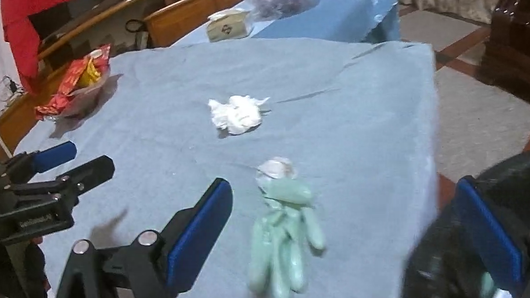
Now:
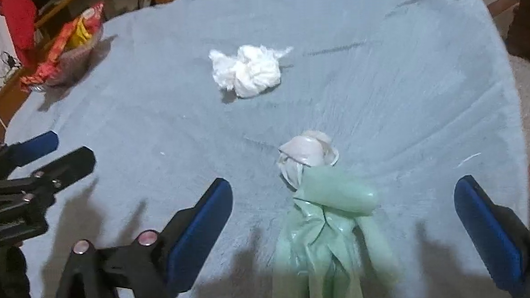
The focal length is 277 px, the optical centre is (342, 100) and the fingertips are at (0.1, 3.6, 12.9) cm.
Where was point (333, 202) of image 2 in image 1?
[287, 198]
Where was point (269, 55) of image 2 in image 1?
[252, 103]
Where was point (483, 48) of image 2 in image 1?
[414, 91]
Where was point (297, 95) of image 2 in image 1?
[273, 132]
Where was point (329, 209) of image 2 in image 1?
[285, 203]
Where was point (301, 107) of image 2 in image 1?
[275, 141]
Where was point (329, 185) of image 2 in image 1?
[286, 188]
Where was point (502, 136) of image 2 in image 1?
[409, 158]
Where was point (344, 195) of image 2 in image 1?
[295, 194]
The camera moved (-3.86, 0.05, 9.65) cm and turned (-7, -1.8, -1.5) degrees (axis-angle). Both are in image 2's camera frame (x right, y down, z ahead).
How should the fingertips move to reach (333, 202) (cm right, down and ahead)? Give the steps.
In image 1: (287, 198)
Lens distortion: small
Corrected for the turn = (287, 198) rotated by (7, 1.8, 1.5) degrees = (296, 160)
Parallax in y = 160 − 202 = -42 px
Pixels from centre = 160 − 100 = 60 px
Depth = (focal length × move down − pixels from centre × move ahead) / parallax = (277 × 0.05 − 60 × 9.65) / (-42) = (13.85 − 579) / (-42) = -565.15 / (-42) = 13.5 cm
Right of the camera ≈ -0.5 cm
Down from the camera ≈ 5.2 cm
Offset = (right, down, depth) − fingertips = (-0.5, 5.2, 13.5) − (0.1, 3.6, 12.9) = (-0.6, 1.6, 0.6) cm
Between the fingers? maybe
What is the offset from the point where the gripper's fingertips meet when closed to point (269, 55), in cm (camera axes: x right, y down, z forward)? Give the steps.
In image 1: (252, 103)
Lens distortion: small
Corrected for the turn = (252, 103) rotated by (7, 1.8, 1.5) degrees = (261, 67)
Parallax in y = 67 − 55 = 12 px
Pixels from centre = 67 − 100 = -33 px
Depth = (focal length × move down − pixels from centre × move ahead) / parallax = (277 × 0.05 − (-33) × 9.65) / 12 = (13.85 − (-318.45)) / 12 = 332.3 / 12 = 27.7 cm
Right of the camera ≈ -7.6 cm
Down from the camera ≈ -4.6 cm
Offset = (right, down, depth) − fingertips = (-7.6, -4.6, 27.7) − (0.1, 3.6, 12.9) = (-7.7, -8.2, 14.8) cm
Between the fingers? no
